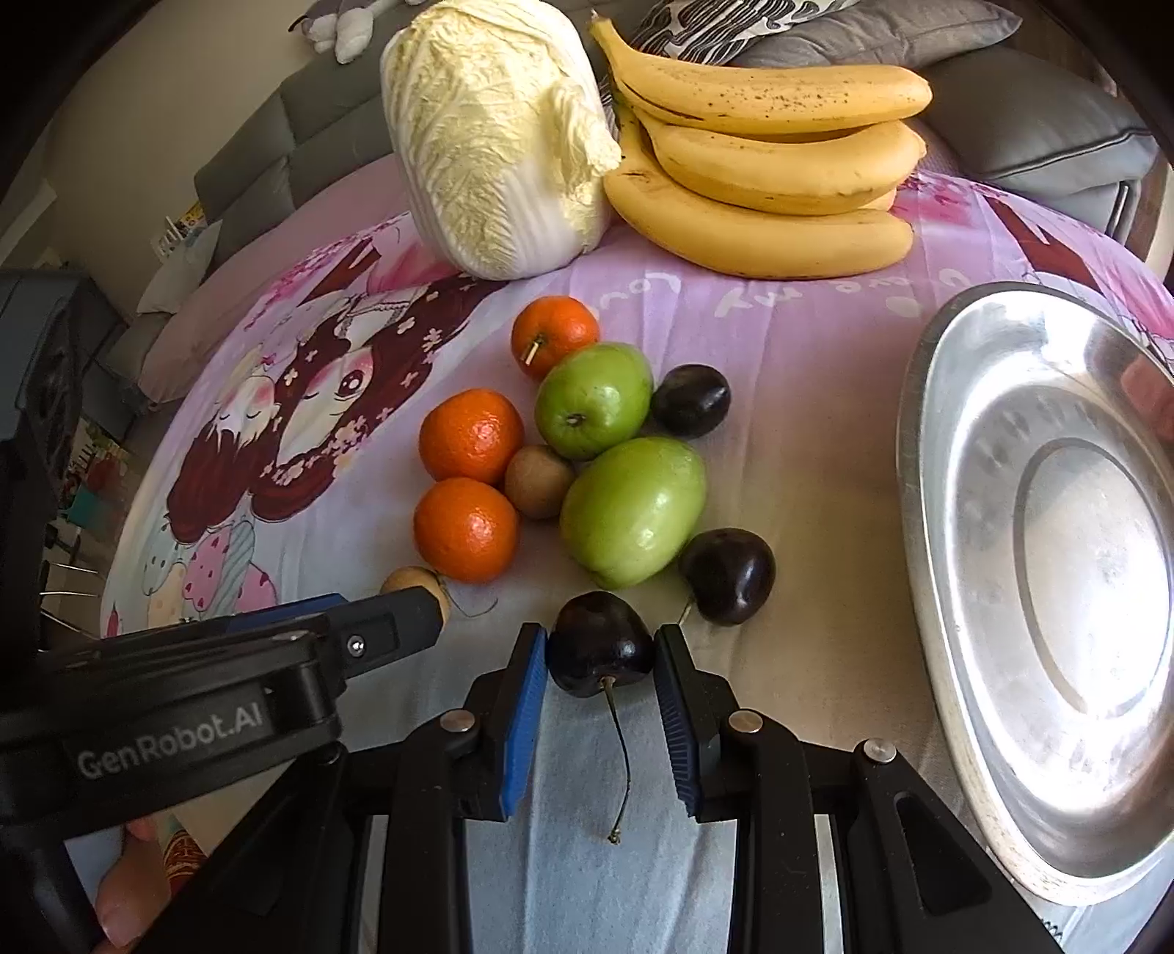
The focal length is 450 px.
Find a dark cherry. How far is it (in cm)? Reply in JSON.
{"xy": [600, 646], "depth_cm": 11.2}
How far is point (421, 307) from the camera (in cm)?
25.5
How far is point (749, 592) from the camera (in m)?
0.117
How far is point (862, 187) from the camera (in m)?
0.141
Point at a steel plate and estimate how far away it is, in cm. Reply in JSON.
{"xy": [954, 529], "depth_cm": 11.3}
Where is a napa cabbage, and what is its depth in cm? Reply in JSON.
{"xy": [500, 140], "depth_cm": 13.8}
